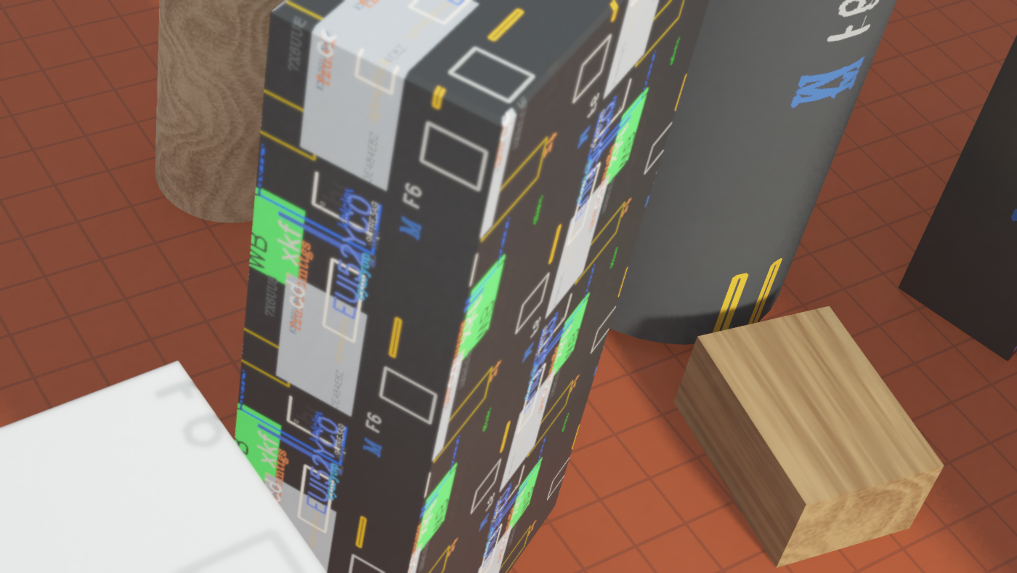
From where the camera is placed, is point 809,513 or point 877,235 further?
point 877,235

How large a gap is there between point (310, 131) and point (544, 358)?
0.090m

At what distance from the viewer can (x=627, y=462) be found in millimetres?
431

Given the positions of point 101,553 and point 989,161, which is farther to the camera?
point 989,161

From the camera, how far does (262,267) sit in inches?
10.85

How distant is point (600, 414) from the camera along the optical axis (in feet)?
1.444

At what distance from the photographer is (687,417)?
0.442 m

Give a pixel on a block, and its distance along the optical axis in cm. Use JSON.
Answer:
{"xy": [805, 435], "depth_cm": 41.2}

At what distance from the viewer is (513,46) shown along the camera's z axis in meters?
0.244

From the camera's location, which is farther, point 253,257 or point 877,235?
point 877,235

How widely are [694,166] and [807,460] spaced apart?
0.243ft

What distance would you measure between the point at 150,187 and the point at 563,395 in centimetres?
16.2

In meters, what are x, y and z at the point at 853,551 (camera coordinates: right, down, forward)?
(0.084, 0.065, 0.423)

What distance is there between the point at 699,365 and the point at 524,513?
7.2 cm

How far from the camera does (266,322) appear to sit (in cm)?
28.3

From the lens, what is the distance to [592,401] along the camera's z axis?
442 millimetres

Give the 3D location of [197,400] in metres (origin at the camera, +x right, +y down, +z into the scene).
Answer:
(-0.028, 0.010, 0.155)

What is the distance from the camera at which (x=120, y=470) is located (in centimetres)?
14.9
